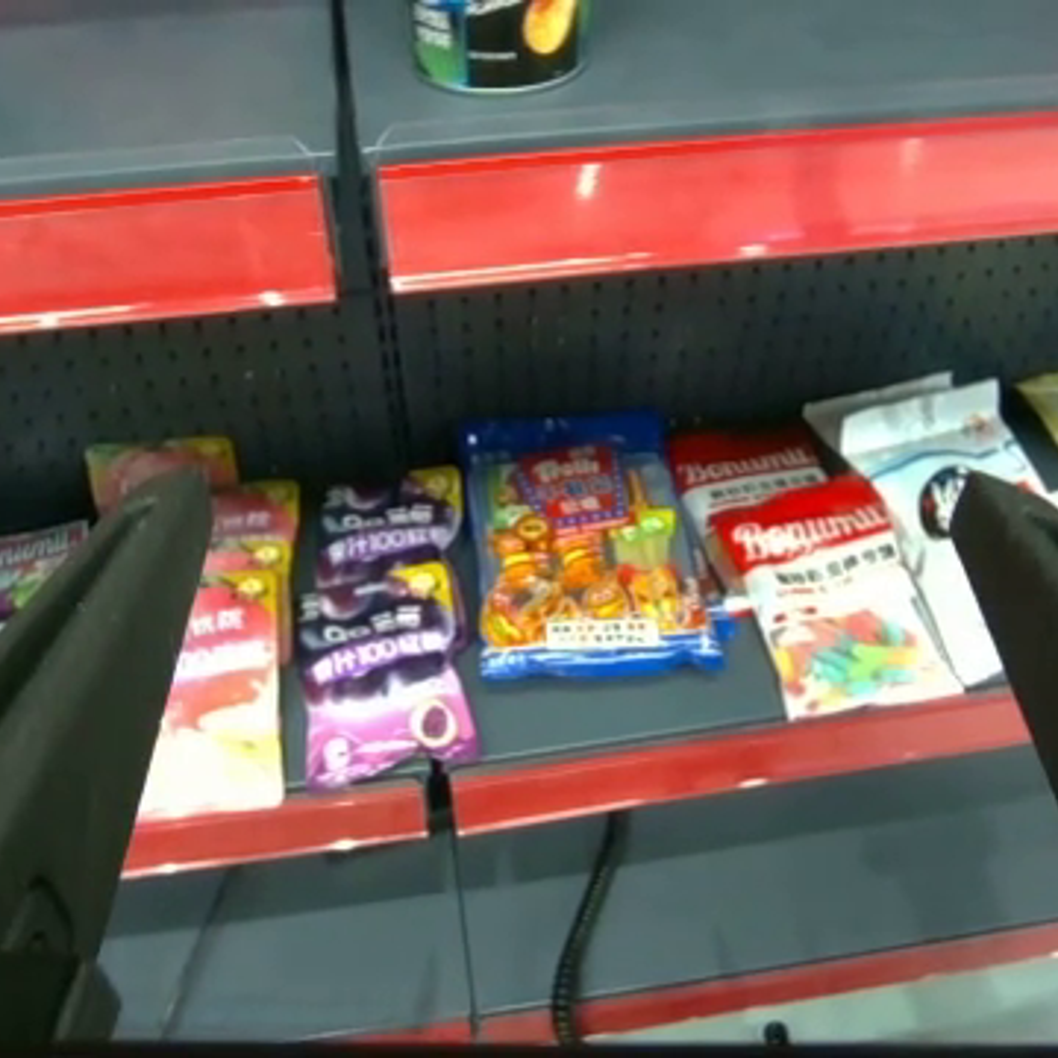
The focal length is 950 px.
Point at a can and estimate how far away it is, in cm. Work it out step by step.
Location: (495, 45)
Edge pixels: (415, 47), (583, 47)
Size in pixels = 583 − 415 = 168 px
True size ≈ 6.0 cm
Depth = focal length × true size ÷ size in pixels = 950 × 6.0 ÷ 168 = 33.9 cm
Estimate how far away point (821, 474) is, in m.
0.748
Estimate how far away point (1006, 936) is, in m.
0.971
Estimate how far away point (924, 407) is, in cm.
74.9
